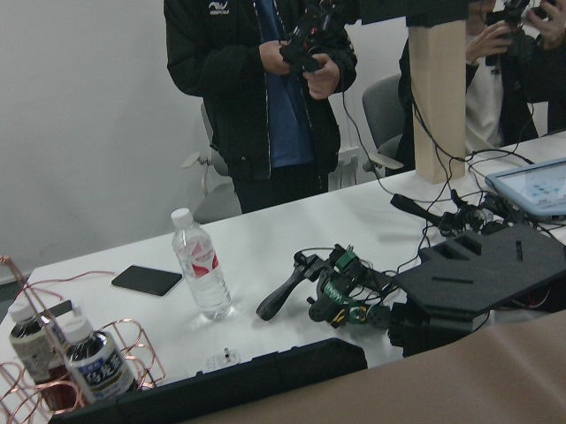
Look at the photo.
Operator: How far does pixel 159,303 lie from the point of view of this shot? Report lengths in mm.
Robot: 857
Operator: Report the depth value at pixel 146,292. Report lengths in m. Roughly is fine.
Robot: 0.90
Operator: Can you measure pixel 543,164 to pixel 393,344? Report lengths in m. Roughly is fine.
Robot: 0.70
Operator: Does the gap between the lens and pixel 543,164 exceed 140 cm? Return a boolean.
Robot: false
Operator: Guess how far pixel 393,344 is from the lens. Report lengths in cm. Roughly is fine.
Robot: 60
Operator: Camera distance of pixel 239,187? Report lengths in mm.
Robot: 1385
